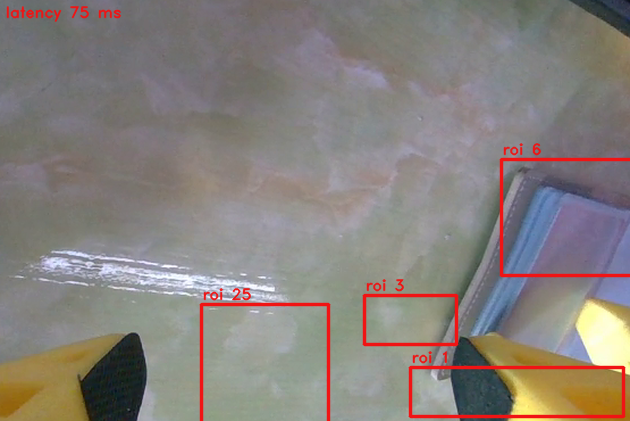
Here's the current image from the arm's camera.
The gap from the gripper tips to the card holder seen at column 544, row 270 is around 16 cm.
